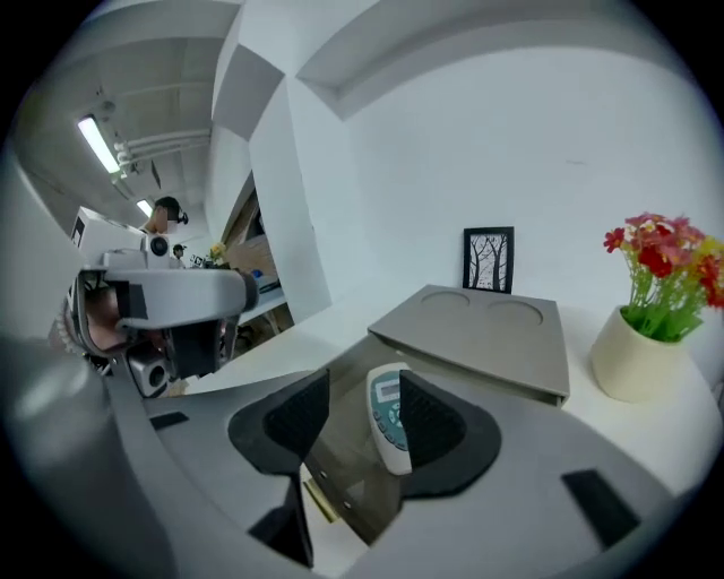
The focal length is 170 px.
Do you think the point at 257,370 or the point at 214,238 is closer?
the point at 257,370

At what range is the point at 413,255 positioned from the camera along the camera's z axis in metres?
0.482

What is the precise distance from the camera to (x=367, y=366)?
0.230 metres

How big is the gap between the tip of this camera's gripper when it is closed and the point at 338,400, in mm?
129

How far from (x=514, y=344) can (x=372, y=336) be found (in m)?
0.180

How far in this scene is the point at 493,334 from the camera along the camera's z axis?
0.175 metres

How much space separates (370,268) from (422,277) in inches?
7.32

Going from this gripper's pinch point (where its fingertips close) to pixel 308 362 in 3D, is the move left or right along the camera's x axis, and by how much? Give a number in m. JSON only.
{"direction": "left", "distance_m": 0.091}

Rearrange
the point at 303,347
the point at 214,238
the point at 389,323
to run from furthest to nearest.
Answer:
the point at 214,238, the point at 303,347, the point at 389,323

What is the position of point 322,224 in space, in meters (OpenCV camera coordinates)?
(-0.116, -0.174, 0.445)

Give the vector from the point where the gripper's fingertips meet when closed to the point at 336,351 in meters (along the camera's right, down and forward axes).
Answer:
(-0.044, 0.061, 0.187)

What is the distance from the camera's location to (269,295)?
2.646 ft

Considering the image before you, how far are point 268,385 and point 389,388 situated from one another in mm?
131

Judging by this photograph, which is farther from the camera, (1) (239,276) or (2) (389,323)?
(2) (389,323)

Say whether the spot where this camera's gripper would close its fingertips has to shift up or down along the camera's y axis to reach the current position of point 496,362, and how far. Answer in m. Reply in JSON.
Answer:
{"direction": "down", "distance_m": 0.023}

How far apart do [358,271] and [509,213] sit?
17.38 inches

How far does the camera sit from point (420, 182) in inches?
15.25

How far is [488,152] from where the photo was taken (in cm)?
25.9

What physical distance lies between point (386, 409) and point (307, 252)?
0.458 m

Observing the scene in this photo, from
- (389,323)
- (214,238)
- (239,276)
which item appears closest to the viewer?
(239,276)

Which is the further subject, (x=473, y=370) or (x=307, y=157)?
(x=307, y=157)

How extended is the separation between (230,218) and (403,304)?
1.963m

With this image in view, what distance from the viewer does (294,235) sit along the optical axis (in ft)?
1.666

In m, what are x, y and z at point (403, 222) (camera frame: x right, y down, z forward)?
(0.109, -0.187, 0.463)

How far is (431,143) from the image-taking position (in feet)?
1.067

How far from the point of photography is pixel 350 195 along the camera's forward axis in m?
0.496

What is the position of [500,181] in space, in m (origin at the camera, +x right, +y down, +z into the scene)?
(0.289, -0.227, 0.271)
